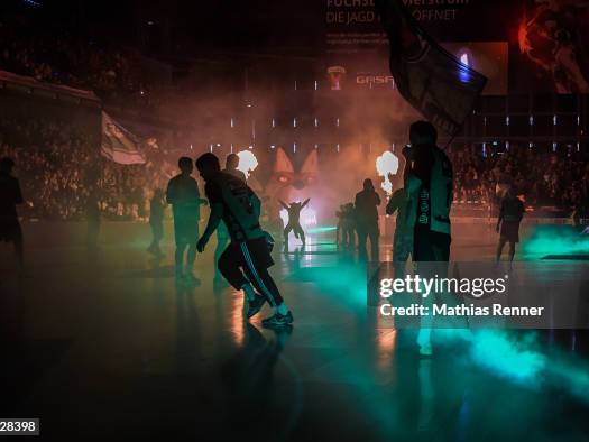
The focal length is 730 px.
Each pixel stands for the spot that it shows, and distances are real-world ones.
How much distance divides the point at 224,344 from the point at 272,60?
32.3 meters

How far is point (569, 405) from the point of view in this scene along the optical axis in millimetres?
4480

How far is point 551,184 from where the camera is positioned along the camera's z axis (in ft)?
91.3

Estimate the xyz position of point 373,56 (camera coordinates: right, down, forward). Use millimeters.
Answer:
(2663, -5572, 24870)

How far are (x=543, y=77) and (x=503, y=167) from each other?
6509 millimetres

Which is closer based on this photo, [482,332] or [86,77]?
[482,332]

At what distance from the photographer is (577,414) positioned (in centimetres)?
430

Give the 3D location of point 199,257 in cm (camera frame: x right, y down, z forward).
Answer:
(-213, 81, 1644)

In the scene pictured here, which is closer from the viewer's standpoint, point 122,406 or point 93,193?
point 122,406

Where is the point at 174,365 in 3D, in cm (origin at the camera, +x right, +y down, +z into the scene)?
(-91, 110, 560)

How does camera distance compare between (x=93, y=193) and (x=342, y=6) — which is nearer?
(x=93, y=193)

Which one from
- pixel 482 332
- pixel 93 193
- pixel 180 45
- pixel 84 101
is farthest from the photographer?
pixel 180 45

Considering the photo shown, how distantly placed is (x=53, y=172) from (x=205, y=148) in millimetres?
13579

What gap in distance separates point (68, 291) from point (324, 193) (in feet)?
88.3

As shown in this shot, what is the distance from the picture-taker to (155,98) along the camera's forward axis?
2866 cm

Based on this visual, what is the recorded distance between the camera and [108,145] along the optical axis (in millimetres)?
21581

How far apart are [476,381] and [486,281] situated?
2900mm

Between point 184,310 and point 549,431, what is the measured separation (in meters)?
5.17

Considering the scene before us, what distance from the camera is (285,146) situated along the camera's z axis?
37573mm

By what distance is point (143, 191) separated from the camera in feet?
73.5

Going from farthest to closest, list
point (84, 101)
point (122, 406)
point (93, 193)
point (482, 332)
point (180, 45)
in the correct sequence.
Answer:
point (180, 45) > point (84, 101) > point (93, 193) > point (482, 332) > point (122, 406)

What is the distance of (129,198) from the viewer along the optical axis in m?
22.0

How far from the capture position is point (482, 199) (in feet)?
91.3
